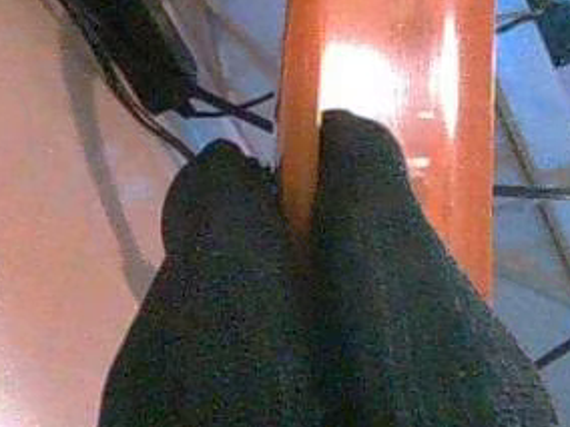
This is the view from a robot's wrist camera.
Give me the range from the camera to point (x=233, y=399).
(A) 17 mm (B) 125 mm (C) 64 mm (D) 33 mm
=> (C)
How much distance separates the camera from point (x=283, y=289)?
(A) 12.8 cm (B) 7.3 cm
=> (B)
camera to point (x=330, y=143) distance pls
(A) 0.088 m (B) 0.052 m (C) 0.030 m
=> (A)
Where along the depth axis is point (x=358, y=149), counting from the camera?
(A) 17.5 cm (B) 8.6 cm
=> (B)
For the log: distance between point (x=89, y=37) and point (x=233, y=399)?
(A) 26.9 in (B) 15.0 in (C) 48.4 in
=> (B)
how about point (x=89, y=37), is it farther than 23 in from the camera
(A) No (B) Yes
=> (A)
